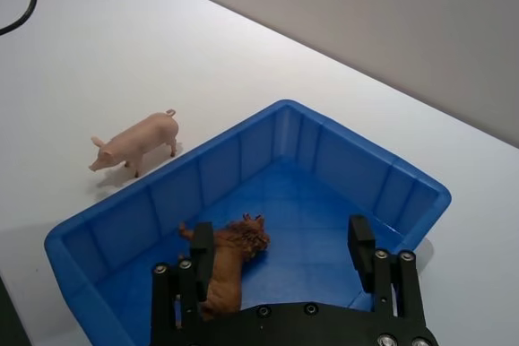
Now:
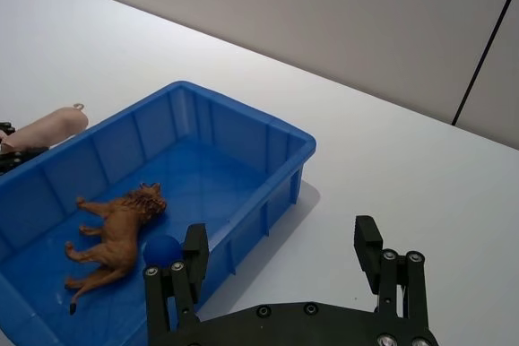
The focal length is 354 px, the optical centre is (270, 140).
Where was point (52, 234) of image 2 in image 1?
[146, 257]
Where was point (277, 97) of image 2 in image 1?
[375, 121]
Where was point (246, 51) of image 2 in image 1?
[337, 64]
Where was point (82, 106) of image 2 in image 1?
[173, 112]
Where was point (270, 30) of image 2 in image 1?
[368, 44]
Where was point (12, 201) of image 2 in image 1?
[117, 223]
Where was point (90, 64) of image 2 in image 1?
[177, 62]
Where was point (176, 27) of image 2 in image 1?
[261, 29]
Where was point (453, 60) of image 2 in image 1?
out of view
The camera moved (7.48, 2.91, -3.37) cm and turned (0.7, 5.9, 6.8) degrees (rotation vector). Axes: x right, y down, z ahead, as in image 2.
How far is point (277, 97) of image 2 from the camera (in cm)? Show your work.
Match in image 1: (375, 121)
Lens distortion: small
Without the rotation = (375, 121) rotated by (-0.7, -5.9, -6.8) degrees = (334, 116)
Shift in x = 334 − 277 = 57 px
Pixels from centre = 334 − 270 = 64 px
Depth = (focal length × move right − pixels from centre × move ahead) ÷ shift = (354 × 7.48 − 64 × (-3.37)) ÷ 57 = (2647.92 − (-215.68)) ÷ 57 = 2863.6 ÷ 57 = 50.2 cm
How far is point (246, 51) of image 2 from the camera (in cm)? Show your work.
Match in image 1: (337, 64)
Lens distortion: small
Without the rotation = (337, 64) rotated by (-0.7, -5.9, -6.8) degrees = (291, 64)
Shift in x = 291 − 246 = 45 px
Pixels from centre = 291 − 270 = 21 px
Depth = (focal length × move right − pixels from centre × move ahead) ÷ shift = (354 × 7.48 − 21 × (-3.37)) ÷ 45 = (2647.92 − (-70.77)) ÷ 45 = 2718.69 ÷ 45 = 60.4 cm
